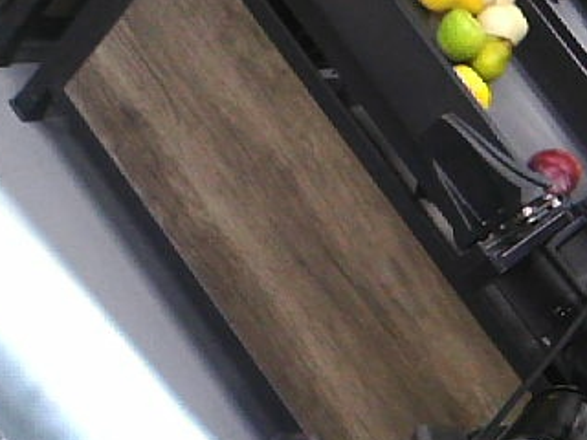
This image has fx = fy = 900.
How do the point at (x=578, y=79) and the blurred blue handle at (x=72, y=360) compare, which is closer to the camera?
The blurred blue handle at (x=72, y=360)
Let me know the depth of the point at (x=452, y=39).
142.2 centimeters
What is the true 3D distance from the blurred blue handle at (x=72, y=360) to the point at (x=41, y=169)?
167.1 centimeters
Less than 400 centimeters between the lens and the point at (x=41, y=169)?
Yes
